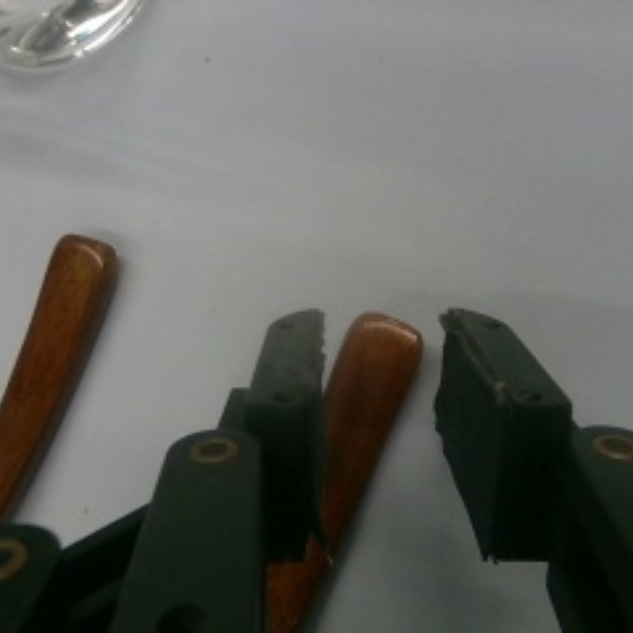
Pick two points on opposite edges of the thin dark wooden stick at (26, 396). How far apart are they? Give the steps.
True size ≈ 1.3 cm
Edge pixels: (7, 389), (61, 411)
Apparent size = √((61 − 7)² + (411 − 389)²) = 58 px
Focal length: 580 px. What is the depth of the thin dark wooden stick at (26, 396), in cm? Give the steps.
Distance from the camera = focal length × true size / apparent size = 580 × 1.3 / 58 = 13.0 cm
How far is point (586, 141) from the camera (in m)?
0.122
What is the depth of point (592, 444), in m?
0.068
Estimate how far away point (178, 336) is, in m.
0.131
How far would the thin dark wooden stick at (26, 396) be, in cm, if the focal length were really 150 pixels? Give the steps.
Distance from the camera = focal length × true size / apparent size = 150 × 1.3 / 58 = 3.4 cm
